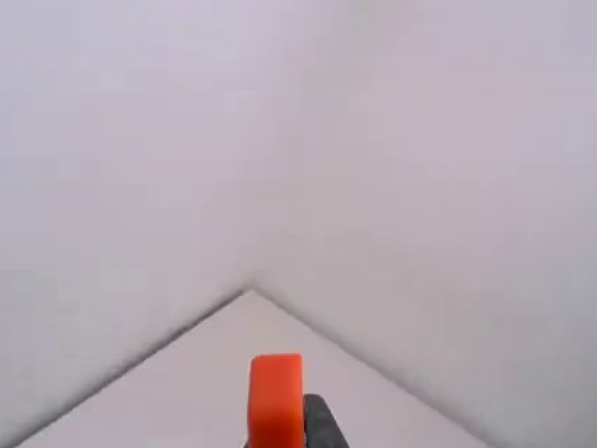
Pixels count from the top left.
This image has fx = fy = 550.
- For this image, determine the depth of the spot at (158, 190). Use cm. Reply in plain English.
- The spot at (158, 190) lies at roughly 65.5 centimeters from the camera.
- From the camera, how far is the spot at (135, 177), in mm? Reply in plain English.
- The z-distance from the camera to the spot at (135, 177) is 604 millimeters.
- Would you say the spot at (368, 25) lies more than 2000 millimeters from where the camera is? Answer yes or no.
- No
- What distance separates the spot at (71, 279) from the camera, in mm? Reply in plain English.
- Relative to the camera, the spot at (71, 279) sits at a depth of 588 millimeters.
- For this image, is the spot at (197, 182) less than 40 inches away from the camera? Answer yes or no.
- Yes
